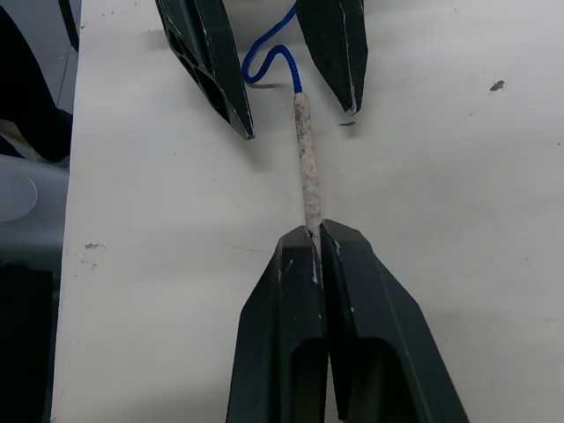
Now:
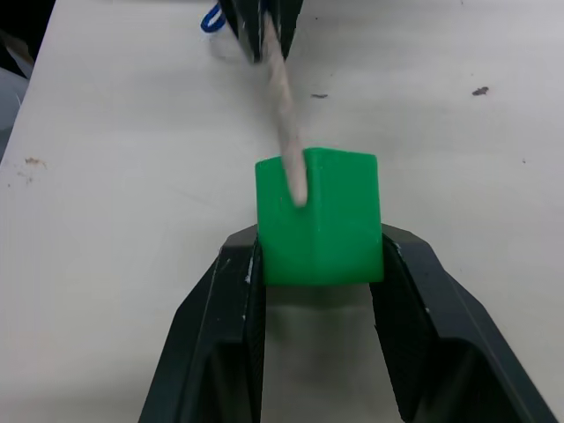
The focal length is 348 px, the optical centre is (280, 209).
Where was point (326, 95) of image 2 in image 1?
[354, 122]
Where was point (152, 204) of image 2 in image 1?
[217, 264]
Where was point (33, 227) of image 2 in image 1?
[109, 311]
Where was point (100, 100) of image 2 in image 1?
[140, 173]
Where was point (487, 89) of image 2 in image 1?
[503, 83]
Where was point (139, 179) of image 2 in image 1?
[198, 242]
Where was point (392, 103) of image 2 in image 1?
[418, 116]
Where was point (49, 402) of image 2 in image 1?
out of view
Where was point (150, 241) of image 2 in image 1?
[225, 301]
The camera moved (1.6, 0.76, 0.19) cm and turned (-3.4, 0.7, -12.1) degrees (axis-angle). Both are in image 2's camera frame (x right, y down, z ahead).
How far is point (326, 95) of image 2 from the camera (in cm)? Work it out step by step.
In image 1: (354, 122)
Lens distortion: small
Corrected for the turn = (354, 122) rotated by (3.4, -0.7, 12.1) degrees = (370, 118)
Parallax in x = 370 − 326 = 44 px
Pixels from centre = 370 − 280 = 90 px
Depth = (focal length × move right − pixels from centre × move ahead) ÷ parallax = (348 × 1.6 − 90 × 0.19) ÷ 44 = (556.8 − 17.1) ÷ 44 = 539.7 ÷ 44 = 12.3 cm
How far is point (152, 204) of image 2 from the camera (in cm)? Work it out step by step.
In image 1: (217, 264)
Lens distortion: small
Corrected for the turn = (217, 264) rotated by (3.4, -0.7, 12.1) degrees = (205, 228)
Parallax in x = 205 − 152 = 53 px
Pixels from centre = 205 − 280 = -75 px
Depth = (focal length × move right − pixels from centre × move ahead) ÷ parallax = (348 × 1.6 − (-75) × 0.19) ÷ 53 = (556.8 − (-14.25)) ÷ 53 = 571.05 ÷ 53 = 10.8 cm
